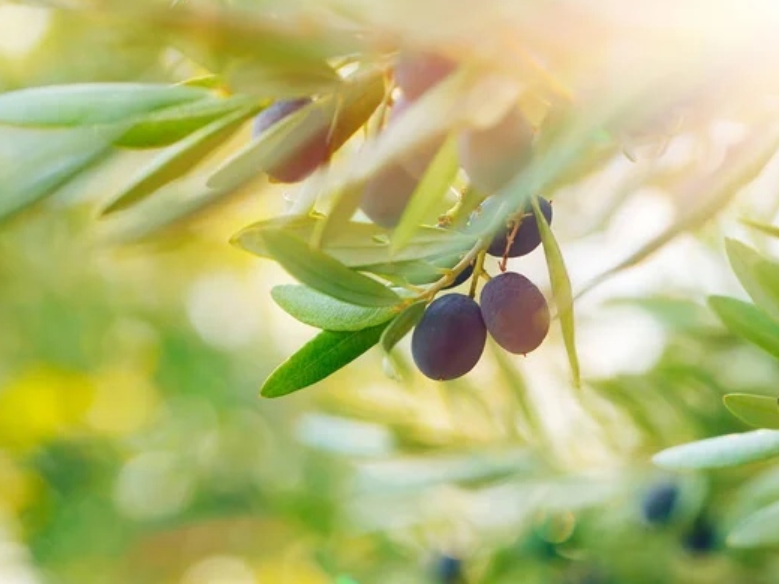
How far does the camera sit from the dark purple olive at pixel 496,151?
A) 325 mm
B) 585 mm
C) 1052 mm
A
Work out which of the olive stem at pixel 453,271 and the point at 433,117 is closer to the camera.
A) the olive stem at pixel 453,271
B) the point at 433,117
B
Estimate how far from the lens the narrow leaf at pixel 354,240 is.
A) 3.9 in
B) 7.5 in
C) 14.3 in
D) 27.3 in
C
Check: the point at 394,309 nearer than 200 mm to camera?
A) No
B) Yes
A
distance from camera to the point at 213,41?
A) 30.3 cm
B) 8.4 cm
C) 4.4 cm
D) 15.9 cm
A
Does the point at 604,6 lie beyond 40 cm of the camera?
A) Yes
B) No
B
